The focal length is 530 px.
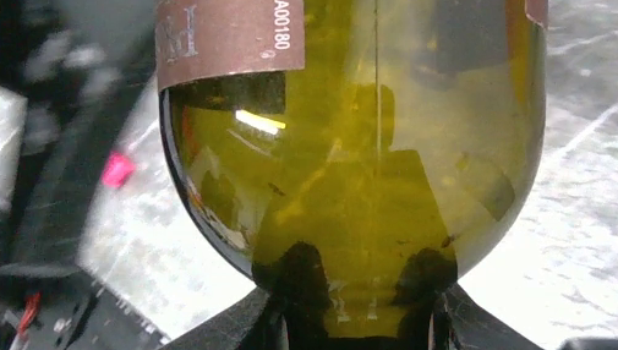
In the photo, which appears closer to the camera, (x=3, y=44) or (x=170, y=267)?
(x=3, y=44)

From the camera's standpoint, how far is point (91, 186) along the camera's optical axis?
0.160 meters

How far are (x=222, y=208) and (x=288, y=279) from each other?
1.8 cm

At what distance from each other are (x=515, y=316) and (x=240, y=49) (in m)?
0.318

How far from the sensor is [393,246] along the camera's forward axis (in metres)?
0.095

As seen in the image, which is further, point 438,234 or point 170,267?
point 170,267

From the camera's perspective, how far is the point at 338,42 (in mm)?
86

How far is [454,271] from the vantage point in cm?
10.4

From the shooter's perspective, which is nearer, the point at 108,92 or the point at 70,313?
the point at 108,92

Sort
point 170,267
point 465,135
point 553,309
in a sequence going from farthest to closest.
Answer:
point 170,267
point 553,309
point 465,135

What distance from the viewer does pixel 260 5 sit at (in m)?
0.088

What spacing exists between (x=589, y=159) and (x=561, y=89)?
56mm

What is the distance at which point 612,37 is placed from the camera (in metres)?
0.357

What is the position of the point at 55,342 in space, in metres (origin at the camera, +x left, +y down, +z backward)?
(0.236, 0.158, -0.529)

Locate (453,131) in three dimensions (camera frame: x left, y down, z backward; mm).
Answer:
(-25, -8, -89)

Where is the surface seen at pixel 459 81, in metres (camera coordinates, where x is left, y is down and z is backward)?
(-0.026, -0.016, -0.089)

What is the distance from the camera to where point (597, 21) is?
0.364 metres

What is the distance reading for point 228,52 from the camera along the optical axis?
0.091 metres

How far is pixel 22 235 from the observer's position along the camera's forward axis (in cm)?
14.7

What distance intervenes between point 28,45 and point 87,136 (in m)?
0.030

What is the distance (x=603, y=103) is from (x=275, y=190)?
0.334 metres

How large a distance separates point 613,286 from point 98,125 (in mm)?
315

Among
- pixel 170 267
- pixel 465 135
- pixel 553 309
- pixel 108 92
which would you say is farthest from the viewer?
pixel 170 267
